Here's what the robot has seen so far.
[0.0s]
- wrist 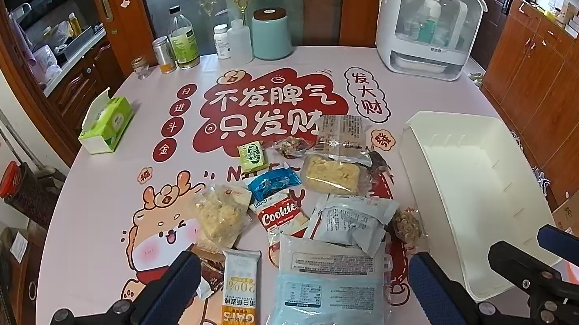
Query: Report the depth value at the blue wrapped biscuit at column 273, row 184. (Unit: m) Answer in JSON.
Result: {"value_m": 0.379}
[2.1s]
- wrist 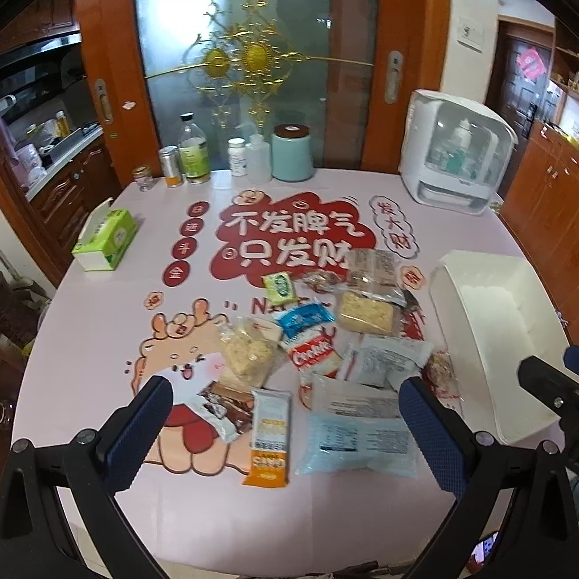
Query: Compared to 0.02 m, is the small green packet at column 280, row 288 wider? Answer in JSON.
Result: {"value": true}
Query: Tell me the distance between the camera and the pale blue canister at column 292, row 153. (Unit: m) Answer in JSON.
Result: {"value_m": 0.583}
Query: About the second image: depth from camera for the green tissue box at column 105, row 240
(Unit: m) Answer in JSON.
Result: {"value_m": 0.443}
